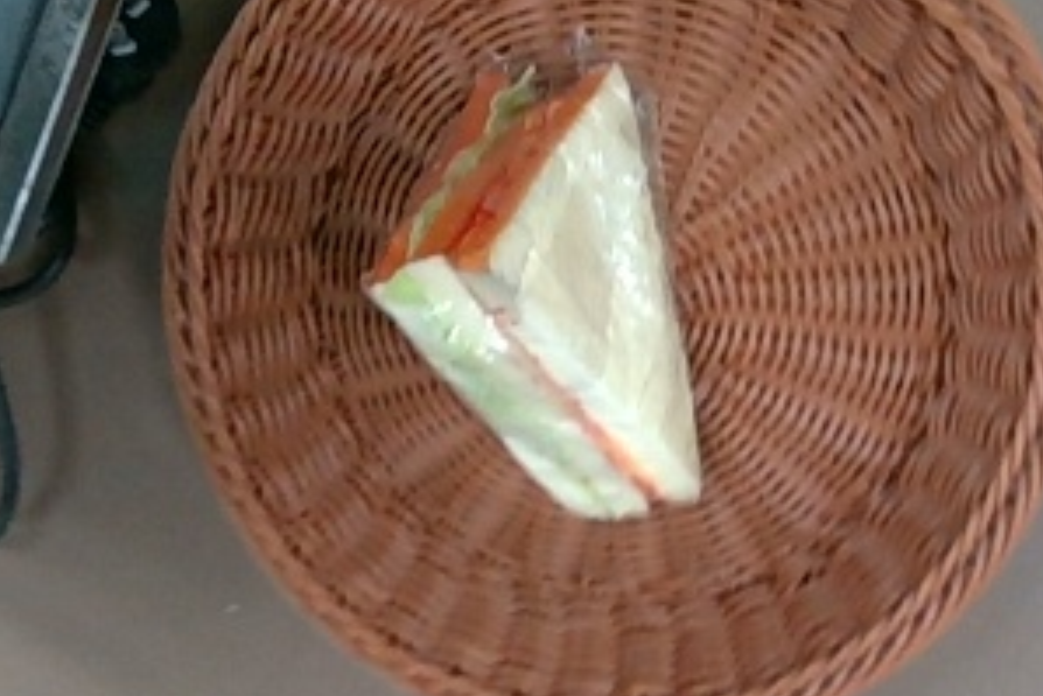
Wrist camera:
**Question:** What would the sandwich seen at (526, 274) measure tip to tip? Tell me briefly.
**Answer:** Looks like 5.5 inches.

